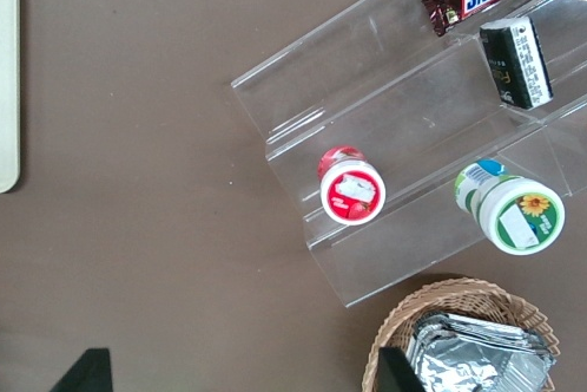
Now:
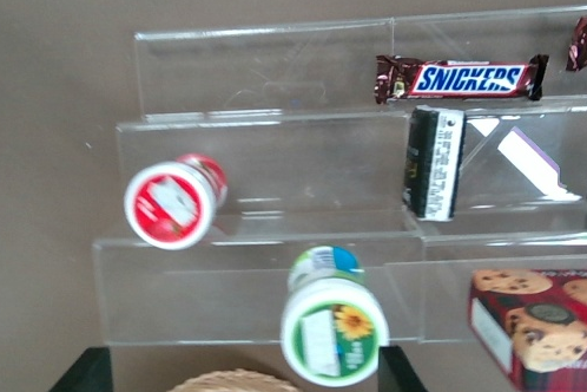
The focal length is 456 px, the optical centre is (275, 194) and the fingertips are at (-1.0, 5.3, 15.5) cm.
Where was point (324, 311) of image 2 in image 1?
[512, 206]
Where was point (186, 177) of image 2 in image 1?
[356, 168]
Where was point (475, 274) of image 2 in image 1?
out of view
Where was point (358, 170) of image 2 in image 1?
[456, 96]
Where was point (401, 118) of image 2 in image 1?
[471, 41]
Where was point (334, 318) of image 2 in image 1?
[520, 207]
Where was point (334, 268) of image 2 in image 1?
[493, 176]
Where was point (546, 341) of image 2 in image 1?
out of view
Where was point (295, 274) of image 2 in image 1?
[462, 194]
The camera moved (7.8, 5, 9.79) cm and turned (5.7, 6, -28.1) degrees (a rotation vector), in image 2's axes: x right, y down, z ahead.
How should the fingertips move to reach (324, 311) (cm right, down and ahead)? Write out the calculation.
Match in image 1: (512, 206)
Lens distortion: small
With the camera's turn undone = (512, 206) rotated by (-5.7, -6, 28.1) degrees = (417, 345)
Disparity in x = 417 - 324 = 93 px
Pixels from centre = 417 - 275 = 142 px
Depth = (focal length · move right - pixels from centre · move ahead) / disparity = (456 · 7.8 - 142 · 9.79) / 93 = (3556.8 - 1390.18) / 93 = 2166.62 / 93 = 23.3 cm
Right of the camera = (x - centre x) · depth / focal length = (324 - 275) · 23.3 / 456 = 2.5 cm
Down from the camera = (y - centre y) · depth / focal length = (311 - 194) · 23.3 / 456 = 6.0 cm
From the fingertips = (right, down, depth) - fingertips = (2.5, 6.0, 23.3) - (-1.0, 5.3, 15.5) = (3.5, 0.7, 7.8) cm
Is that point where the fingertips would close? no
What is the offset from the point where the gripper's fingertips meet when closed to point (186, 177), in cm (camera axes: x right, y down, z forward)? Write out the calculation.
Match in image 1: (356, 168)
Lens distortion: small
With the camera's turn undone = (356, 168) rotated by (-5.7, -6, 28.1) degrees = (301, 241)
Disparity in x = 301 - 186 = 115 px
Pixels from centre = 301 - 275 = 26 px
Depth = (focal length · move right - pixels from centre · move ahead) / disparity = (456 · 7.8 - 26 · 9.79) / 115 = (3556.8 - 254.54) / 115 = 3302.26 / 115 = 28.7 cm
Right of the camera = (x - centre x) · depth / focal length = (186 - 275) · 28.7 / 456 = -5.6 cm
Down from the camera = (y - centre y) · depth / focal length = (177 - 194) · 28.7 / 456 = -1.1 cm
From the fingertips = (right, down, depth) - fingertips = (-5.6, -1.1, 28.7) - (-1.0, 5.3, 15.5) = (-4.6, -6.4, 13.2) cm
Is that point where the fingertips would close? no
